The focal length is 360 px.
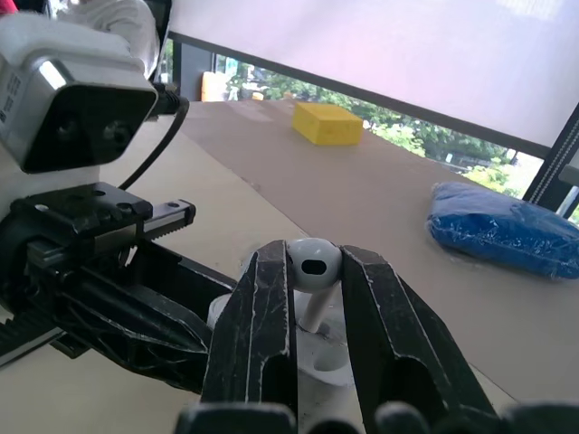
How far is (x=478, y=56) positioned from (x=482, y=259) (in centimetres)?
53.8

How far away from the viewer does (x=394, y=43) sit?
2.710 ft

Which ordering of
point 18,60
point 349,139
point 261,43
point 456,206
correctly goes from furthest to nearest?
point 261,43 → point 349,139 → point 456,206 → point 18,60

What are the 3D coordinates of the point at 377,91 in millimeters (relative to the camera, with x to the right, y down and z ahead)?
(215, -316, 878)

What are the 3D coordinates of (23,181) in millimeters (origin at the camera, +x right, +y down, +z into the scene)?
(-97, -14, 127)

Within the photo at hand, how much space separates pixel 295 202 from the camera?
1.402ft

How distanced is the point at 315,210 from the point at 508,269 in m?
0.225

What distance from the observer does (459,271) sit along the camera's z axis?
37.0cm

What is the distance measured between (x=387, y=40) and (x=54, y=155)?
87.8cm

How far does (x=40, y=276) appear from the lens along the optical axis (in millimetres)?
113

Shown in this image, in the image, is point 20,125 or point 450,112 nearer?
point 20,125

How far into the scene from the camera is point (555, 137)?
681mm

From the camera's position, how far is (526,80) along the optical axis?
68.3 centimetres

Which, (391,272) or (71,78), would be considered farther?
(71,78)

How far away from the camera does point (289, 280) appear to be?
79 millimetres

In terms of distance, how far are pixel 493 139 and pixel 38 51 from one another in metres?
0.842

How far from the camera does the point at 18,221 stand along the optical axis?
0.121m

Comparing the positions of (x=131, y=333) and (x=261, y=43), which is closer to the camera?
(x=131, y=333)

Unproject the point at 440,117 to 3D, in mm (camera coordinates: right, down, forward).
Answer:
(343, -235, 812)

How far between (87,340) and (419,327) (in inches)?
4.12

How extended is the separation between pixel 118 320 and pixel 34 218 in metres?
0.051

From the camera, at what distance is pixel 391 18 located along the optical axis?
0.818 m

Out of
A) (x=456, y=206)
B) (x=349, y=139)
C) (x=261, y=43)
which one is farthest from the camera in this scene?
(x=261, y=43)
